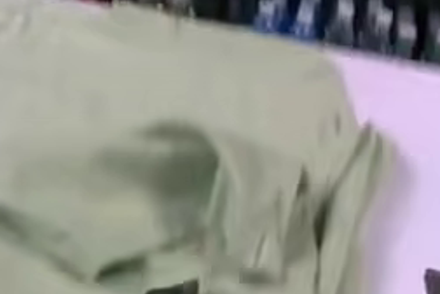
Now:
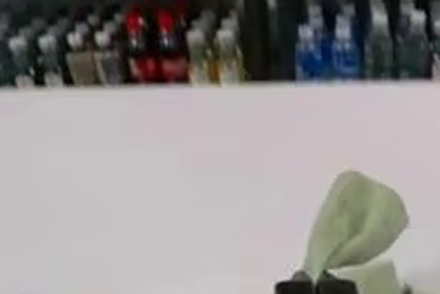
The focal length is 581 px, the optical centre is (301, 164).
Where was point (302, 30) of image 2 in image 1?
[264, 4]
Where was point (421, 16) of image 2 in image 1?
[387, 18]
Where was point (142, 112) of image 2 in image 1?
[65, 28]
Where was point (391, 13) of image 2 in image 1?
[358, 8]
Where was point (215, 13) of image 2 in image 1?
out of view
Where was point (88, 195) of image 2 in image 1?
out of view
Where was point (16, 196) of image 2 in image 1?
out of view
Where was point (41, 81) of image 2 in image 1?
out of view
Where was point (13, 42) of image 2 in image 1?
out of view
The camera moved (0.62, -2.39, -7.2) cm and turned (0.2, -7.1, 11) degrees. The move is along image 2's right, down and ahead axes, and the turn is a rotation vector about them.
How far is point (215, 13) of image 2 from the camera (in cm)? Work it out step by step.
In image 1: out of view, so can't triangulate
Depth ~ 143.0 cm
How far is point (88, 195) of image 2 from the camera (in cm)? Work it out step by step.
In image 1: out of view, so can't triangulate
Depth ~ 43.2 cm
